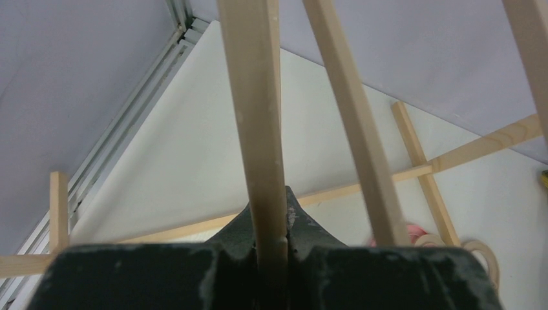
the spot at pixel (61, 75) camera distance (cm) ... 38.2
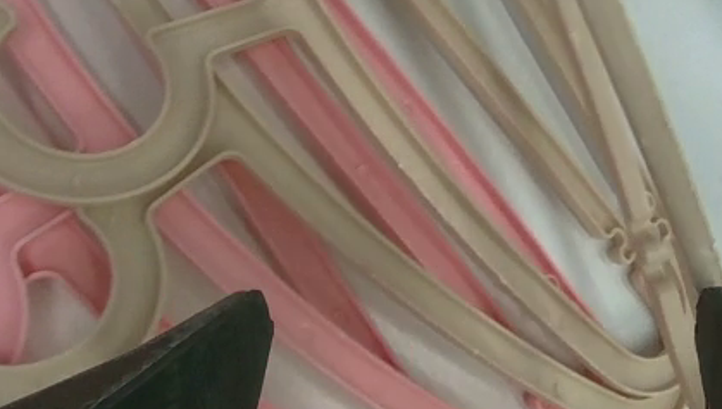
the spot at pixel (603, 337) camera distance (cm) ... 29.3
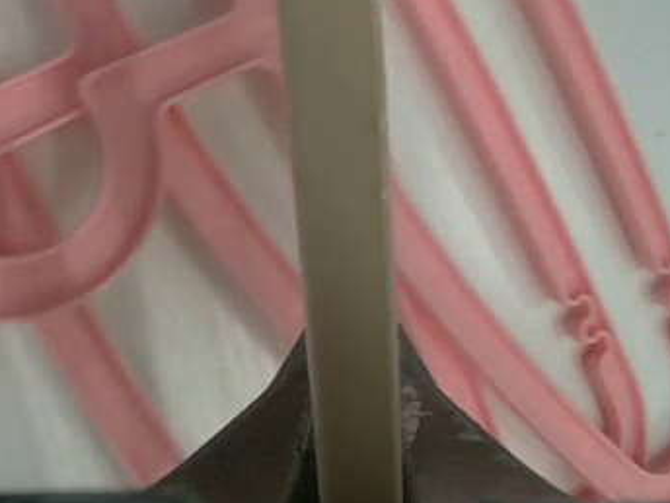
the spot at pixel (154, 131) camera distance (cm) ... 21.9
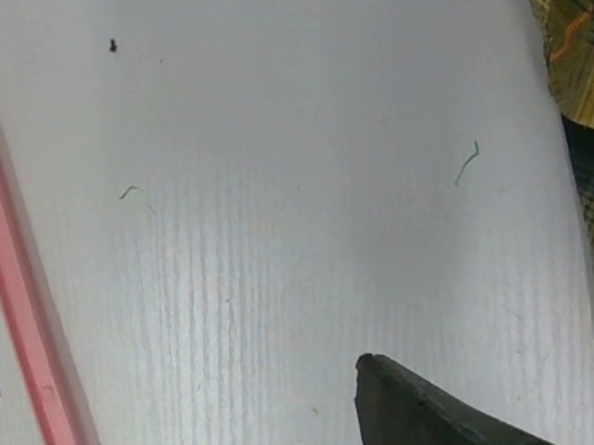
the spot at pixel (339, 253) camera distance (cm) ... 28.0
